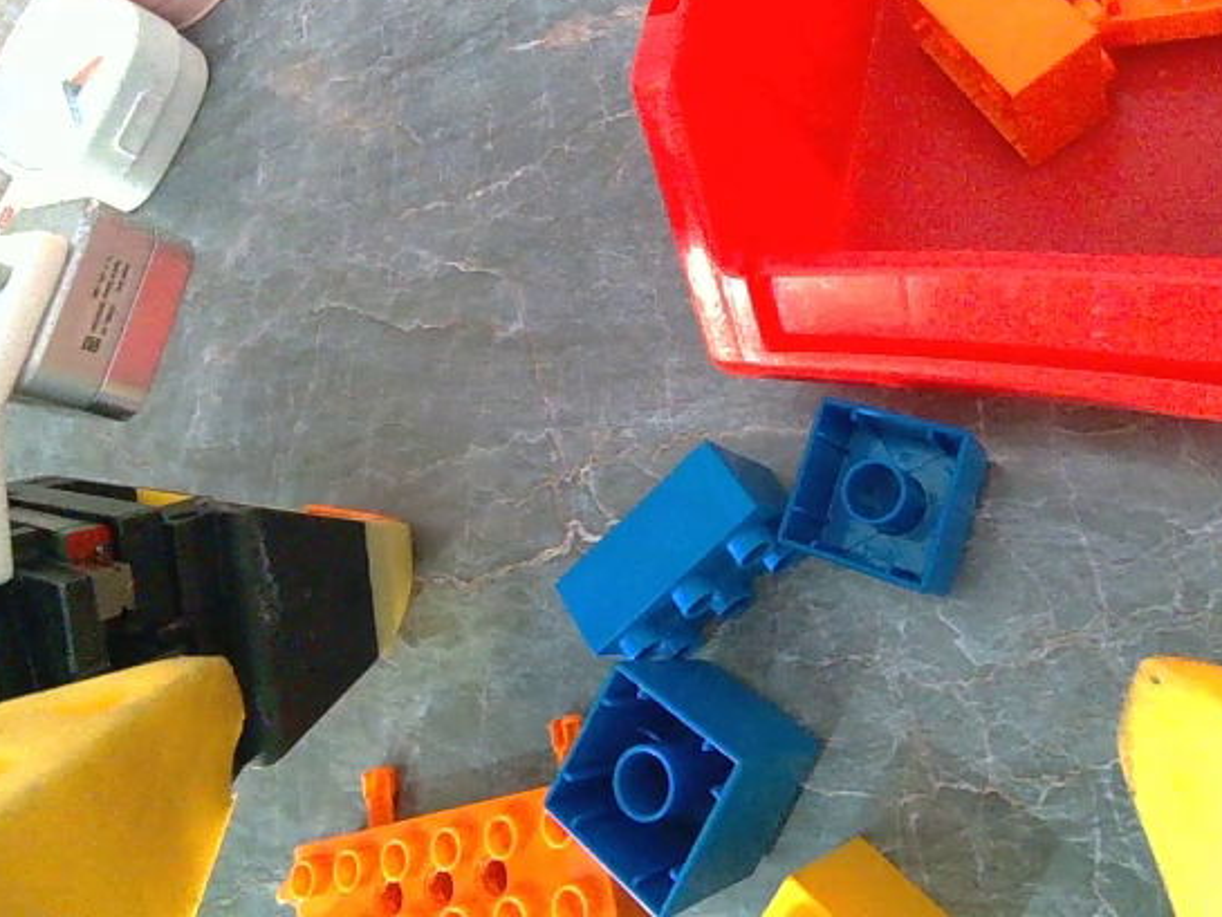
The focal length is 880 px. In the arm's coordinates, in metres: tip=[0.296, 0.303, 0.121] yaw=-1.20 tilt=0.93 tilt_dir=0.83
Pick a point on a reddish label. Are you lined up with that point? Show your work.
Reddish label: at (146, 321)
Going straight down, the gripper lands at: (941, 693)
Gap right in the image: about -0.137 m
Gap up in the image: about 0.076 m
Image right, in the arm's axes = (cos(yaw), sin(yaw)) = (cos(-1.20), sin(-1.20)) = (0.362, -0.932)
Image up, in the arm's axes = (-sin(yaw), cos(yaw)) = (0.932, 0.362)
Move = gap right * image right + gap up * image up = -0.137 * (0.362, -0.932) + 0.076 * (0.932, 0.362) = (0.021, 0.155) m
Target = tip + move = (0.296, 0.303) + (0.021, 0.155) = (0.317, 0.458) m
Length of the move = sqrt(0.021^2 + 0.155^2) = 0.156 m
Lined up (within 0.02 m)? 0.156 >= 0.02, so no
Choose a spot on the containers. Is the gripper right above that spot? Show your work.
Containers: at (1007, 317)
Going straight down, the gripper lands at: (941, 693)
Gap right in the image: about 0.028 m
Gap up in the image: about 0.062 m
Image right, in the arm's axes = (cos(yaw), sin(yaw)) = (cos(-1.20), sin(-1.20)) = (0.362, -0.932)
Image up, in the arm's axes = (-sin(yaw), cos(yaw)) = (0.932, 0.362)
Move = gap right * image right + gap up * image up = 0.028 * (0.362, -0.932) + 0.062 * (0.932, 0.362) = (0.068, -0.004) m
Target = tip + move = (0.296, 0.303) + (0.068, -0.004) = (0.364, 0.299) m
Length of the move = sqrt(0.068^2 + (-0.004)^2) = 0.068 m
Lined up (within 0.02 m)? 0.068 >= 0.02, so no
